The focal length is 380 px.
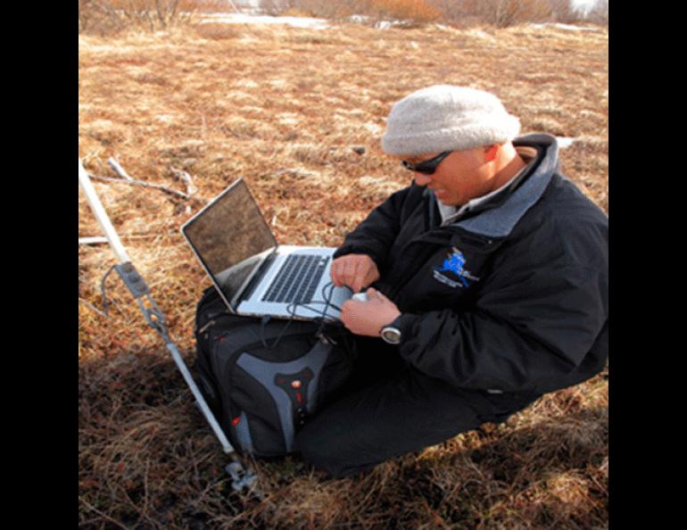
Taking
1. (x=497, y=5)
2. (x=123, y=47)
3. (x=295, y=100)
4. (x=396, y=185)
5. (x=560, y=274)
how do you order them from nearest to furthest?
(x=560, y=274)
(x=396, y=185)
(x=295, y=100)
(x=123, y=47)
(x=497, y=5)

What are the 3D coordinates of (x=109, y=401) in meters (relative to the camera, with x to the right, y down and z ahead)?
(-1.29, 0.75, 2.10)

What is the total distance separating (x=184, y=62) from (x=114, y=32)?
716 centimetres

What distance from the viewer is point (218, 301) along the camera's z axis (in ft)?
6.24

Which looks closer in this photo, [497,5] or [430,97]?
[430,97]

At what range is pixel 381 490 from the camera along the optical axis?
1771 mm

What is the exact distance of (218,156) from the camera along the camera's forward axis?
16.3 ft

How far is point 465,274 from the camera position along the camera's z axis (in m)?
1.44

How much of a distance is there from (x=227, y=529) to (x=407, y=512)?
79 cm

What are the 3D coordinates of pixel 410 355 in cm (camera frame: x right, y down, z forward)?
(24, 32, 136)

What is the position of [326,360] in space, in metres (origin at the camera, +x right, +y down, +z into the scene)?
(-0.08, 0.42, 1.66)

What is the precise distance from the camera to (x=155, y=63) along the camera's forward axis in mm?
9977

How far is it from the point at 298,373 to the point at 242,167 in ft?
12.3

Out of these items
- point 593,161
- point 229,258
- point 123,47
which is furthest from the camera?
point 123,47

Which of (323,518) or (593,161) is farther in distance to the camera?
(593,161)

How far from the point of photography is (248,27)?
17.2 metres

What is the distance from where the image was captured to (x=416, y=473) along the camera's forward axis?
1852mm

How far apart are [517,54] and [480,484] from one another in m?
17.7

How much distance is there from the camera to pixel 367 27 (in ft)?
73.1

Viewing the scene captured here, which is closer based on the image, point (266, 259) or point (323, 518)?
point (323, 518)

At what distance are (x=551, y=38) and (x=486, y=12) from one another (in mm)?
9371

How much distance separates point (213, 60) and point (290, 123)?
20.0ft

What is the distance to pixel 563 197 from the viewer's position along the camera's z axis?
1.33 metres
